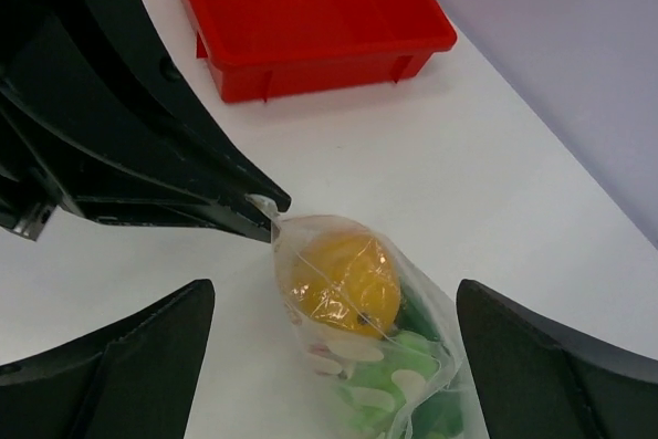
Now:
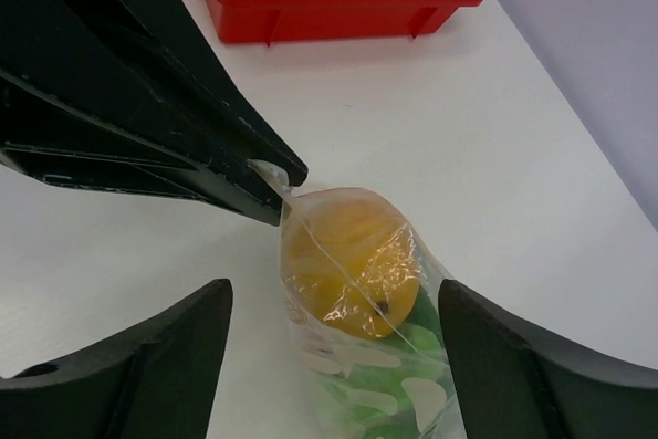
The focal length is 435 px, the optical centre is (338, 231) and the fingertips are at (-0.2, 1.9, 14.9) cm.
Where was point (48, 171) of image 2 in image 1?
[101, 214]
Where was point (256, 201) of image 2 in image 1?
[253, 224]
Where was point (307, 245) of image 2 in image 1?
[292, 257]
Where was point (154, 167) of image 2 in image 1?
[176, 205]
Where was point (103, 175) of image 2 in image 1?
[140, 214]
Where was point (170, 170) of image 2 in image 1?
[189, 207]
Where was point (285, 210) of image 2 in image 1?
[275, 230]
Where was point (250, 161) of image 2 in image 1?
[247, 196]
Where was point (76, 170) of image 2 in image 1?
[121, 212]
